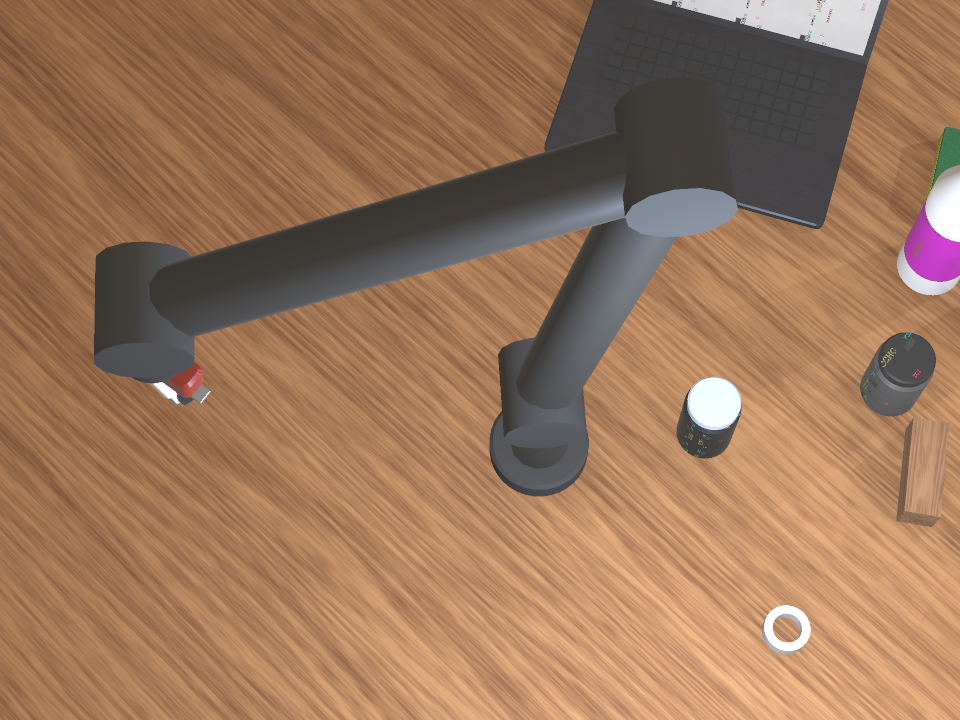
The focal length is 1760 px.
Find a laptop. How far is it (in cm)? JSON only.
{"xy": [760, 73], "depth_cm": 214.7}
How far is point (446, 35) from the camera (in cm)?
218.6
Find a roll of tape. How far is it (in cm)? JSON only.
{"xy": [797, 619], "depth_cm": 190.7}
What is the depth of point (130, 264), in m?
1.475
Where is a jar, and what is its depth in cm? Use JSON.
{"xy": [709, 417], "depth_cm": 188.6}
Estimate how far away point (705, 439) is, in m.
1.920
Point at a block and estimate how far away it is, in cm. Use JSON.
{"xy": [923, 472], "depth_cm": 193.5}
